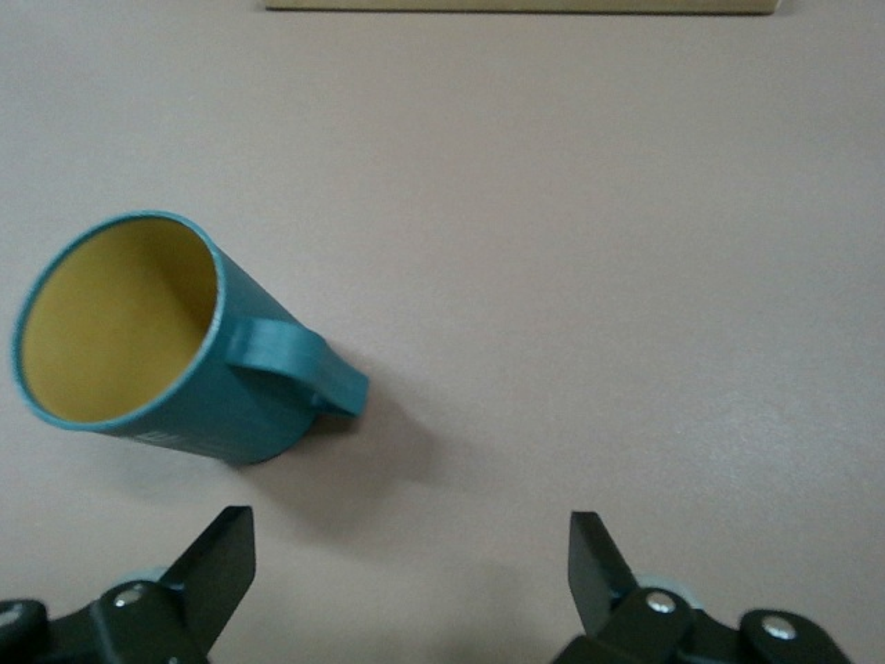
**Turning the photo 90 degrees so its left edge becomes the bottom, would the handle be below or above the gripper?**
below

**Should someone behind the camera, looking the same way, grab the handle with their left or right hand if they want to reach across their body?**
right

